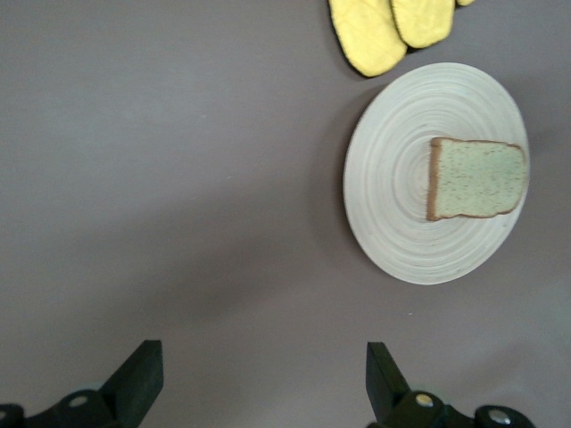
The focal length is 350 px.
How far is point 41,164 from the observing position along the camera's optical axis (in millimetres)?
356

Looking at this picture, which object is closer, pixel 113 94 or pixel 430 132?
pixel 113 94

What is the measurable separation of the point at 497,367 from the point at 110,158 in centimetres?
69.4

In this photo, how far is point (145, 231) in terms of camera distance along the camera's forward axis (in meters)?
0.398

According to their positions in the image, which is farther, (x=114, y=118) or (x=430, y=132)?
(x=430, y=132)

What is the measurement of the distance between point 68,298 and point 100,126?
0.639 ft

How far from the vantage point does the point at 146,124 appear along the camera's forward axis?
37.9 centimetres

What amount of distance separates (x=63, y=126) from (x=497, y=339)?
0.712 m

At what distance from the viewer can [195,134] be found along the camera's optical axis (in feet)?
1.299

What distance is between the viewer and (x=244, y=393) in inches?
18.47

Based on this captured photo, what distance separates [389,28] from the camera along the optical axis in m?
0.427

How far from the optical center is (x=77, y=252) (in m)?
0.380

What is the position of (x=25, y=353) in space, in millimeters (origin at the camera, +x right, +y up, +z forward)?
(-293, -151, 382)

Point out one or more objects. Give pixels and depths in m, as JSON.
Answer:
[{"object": "yellow quilted oven mitts", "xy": [393, 27], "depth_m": 0.428}]

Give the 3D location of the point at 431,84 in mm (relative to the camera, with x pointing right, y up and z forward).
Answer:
(186, 174, 446)

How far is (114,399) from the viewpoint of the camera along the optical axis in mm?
112

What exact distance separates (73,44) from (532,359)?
2.775 ft
